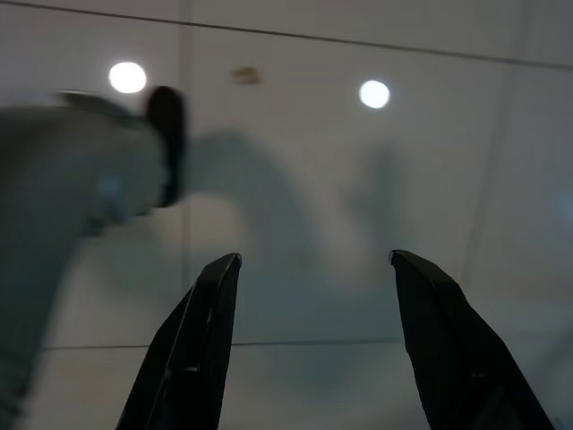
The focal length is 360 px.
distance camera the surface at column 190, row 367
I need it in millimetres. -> 68 millimetres
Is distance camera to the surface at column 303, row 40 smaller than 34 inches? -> Yes
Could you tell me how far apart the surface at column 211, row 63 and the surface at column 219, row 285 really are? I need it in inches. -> 21.0 inches
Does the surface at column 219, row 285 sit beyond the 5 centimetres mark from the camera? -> Yes
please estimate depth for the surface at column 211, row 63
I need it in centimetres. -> 55.4 centimetres
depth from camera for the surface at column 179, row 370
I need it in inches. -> 2.7 inches
